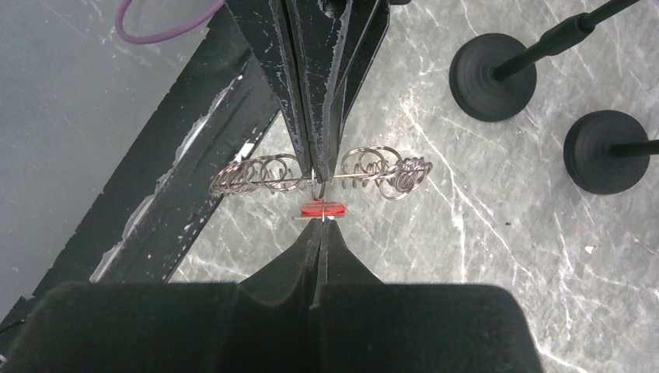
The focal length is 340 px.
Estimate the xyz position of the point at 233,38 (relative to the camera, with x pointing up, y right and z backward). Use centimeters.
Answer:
(17.5, -12.2, -40.1)

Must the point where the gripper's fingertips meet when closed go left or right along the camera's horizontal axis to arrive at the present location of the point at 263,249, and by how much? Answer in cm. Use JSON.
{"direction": "left", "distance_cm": 8.2}

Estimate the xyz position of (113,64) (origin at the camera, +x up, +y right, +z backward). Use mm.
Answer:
(140, -260, -389)

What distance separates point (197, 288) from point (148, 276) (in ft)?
1.408

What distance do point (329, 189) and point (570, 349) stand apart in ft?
1.255

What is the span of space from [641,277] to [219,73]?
23.94 inches

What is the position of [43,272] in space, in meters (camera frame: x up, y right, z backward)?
(-0.101, -0.336, -0.384)

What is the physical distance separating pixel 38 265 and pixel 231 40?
34.4 centimetres

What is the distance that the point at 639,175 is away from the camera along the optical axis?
0.428 metres

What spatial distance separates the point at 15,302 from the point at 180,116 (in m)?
0.283

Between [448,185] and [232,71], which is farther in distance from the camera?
[448,185]

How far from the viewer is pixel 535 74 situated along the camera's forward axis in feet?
1.377

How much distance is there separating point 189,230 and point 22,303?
20.2 cm

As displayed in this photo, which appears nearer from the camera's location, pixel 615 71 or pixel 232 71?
pixel 232 71

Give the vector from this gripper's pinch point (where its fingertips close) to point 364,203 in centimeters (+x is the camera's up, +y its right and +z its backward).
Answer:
(-0.4, 4.1, -26.8)

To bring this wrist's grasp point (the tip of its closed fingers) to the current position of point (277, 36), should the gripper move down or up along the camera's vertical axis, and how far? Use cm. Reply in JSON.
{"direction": "up", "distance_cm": 6.6}

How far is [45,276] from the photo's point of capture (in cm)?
38.4

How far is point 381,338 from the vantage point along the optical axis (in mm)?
30

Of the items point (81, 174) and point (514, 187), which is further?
point (514, 187)

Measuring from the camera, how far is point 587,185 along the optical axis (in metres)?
0.431

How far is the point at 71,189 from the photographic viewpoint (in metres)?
0.386

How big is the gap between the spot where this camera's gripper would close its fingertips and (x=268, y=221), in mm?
271

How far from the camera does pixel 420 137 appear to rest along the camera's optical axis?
42.3cm

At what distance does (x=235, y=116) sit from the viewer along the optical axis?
1.317 feet

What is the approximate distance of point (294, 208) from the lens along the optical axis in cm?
41.1
